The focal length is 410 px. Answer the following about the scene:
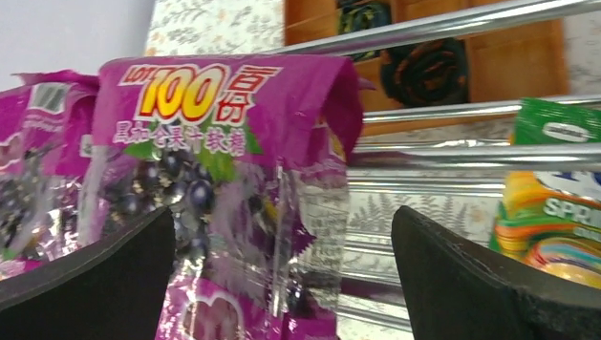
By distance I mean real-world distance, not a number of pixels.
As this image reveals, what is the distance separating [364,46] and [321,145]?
0.221 feet

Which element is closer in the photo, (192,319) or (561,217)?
(192,319)

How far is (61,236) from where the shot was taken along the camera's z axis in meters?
0.22

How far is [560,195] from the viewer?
26.0 cm

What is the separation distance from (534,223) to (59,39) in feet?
2.85

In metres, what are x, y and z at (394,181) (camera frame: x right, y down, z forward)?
(0.122, 0.015, 0.547)

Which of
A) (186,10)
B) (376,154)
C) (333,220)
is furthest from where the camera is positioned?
(186,10)

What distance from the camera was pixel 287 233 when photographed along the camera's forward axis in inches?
5.73

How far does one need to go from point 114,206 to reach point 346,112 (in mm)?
109

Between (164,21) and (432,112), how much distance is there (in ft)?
2.10

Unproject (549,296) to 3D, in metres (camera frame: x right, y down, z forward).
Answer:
(0.040, 0.020, 0.068)

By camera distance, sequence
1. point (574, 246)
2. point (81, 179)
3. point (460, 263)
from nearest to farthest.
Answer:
1. point (460, 263)
2. point (81, 179)
3. point (574, 246)

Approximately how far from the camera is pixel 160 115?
17.0cm

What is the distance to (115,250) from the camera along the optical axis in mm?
97

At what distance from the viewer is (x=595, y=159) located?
14.0 cm

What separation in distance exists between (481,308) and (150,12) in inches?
39.81

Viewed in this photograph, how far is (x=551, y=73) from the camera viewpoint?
16.75 inches

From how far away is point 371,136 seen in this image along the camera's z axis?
1.859 feet

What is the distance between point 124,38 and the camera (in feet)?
2.94

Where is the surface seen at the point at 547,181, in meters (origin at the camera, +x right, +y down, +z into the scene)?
(0.156, 0.007, 0.266)

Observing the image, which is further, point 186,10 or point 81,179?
point 186,10

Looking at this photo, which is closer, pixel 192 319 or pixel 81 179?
pixel 192 319

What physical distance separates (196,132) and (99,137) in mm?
60
